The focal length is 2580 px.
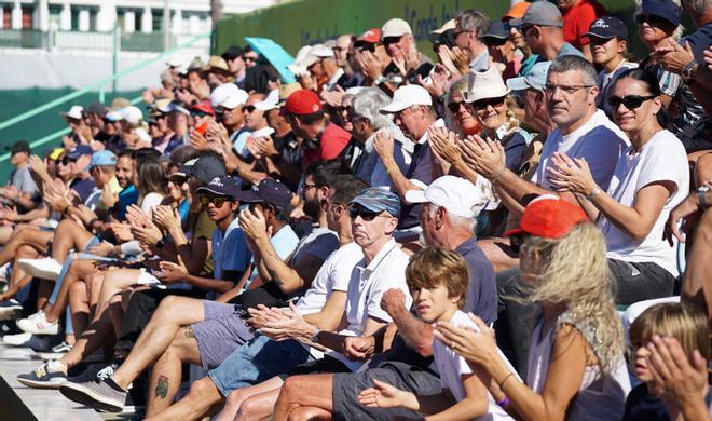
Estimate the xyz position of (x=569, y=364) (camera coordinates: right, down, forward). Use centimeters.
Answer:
(68, 49, 819)

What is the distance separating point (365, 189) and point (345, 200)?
0.51 meters

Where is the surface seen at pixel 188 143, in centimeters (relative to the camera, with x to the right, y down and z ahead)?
(-161, -65, 2472)

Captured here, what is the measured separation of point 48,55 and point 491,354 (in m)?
40.5

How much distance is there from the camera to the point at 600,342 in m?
8.26

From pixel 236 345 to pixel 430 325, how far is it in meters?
4.18

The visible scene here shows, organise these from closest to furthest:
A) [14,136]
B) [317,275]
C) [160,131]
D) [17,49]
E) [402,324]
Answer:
[402,324], [317,275], [160,131], [14,136], [17,49]

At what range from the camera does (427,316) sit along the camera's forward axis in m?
9.45

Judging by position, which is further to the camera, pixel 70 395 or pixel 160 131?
pixel 160 131

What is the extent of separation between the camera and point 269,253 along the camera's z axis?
13.7 meters

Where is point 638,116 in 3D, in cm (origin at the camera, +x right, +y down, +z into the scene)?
(120, -40, 1097)

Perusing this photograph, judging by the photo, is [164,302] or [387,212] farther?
[164,302]

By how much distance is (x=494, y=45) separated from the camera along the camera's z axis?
17.3m

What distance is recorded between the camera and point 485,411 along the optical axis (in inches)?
355

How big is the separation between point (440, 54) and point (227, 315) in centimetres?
355

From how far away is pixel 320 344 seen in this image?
38.2 ft

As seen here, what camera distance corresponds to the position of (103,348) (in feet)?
58.4

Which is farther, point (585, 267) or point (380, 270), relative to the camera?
point (380, 270)

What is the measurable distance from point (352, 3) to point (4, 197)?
5.00 metres

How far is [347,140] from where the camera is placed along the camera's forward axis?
59.0ft

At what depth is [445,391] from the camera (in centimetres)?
970

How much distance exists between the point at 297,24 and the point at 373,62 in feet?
47.9

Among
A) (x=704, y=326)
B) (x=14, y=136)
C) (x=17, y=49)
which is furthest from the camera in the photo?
(x=17, y=49)
